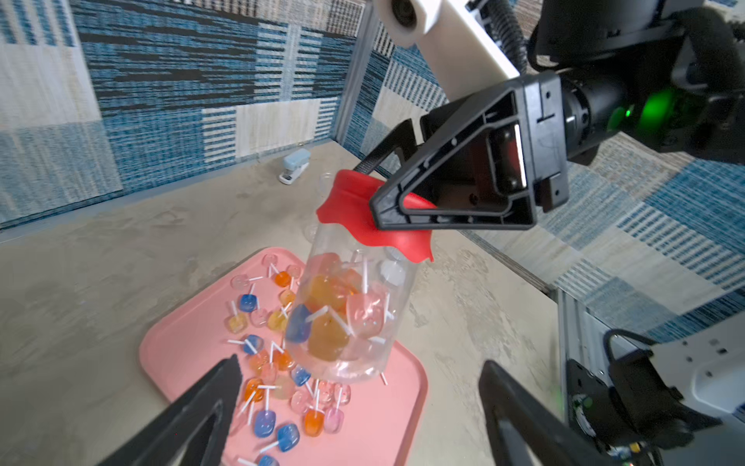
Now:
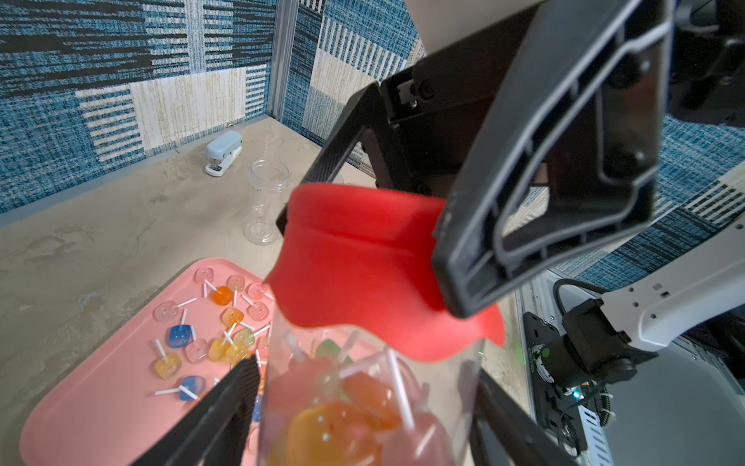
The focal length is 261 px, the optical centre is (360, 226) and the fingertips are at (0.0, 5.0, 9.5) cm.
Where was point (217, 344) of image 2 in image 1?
[275, 316]
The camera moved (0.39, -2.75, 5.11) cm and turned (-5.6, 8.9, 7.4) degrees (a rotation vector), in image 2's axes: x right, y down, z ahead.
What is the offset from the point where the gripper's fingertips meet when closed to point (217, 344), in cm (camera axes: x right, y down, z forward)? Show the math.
In image 1: (275, 316)
Lens distortion: small
With the camera's turn undone = (275, 316) rotated by (5.6, -8.9, -7.4) degrees = (242, 306)
Disparity in y = 306 - 344 = -38 px
Pixels from centre = 306 - 226 = 80 px
Depth = (focal length * move down - pixels from centre * move ahead) / disparity = (261 * (-2.75) - 80 * 5.11) / (-38) = (-717.75 - 408.8) / (-38) = -1126.55 / (-38) = 29.6 cm
Right of the camera: about -16.1 cm
Down from the camera: about 12.7 cm
From the fingertips = (right, down, depth) - fingertips = (-16.1, 12.7, 29.6) - (0.0, 5.0, 9.5) = (-16.1, 7.7, 20.1) cm
Between the fingers? no
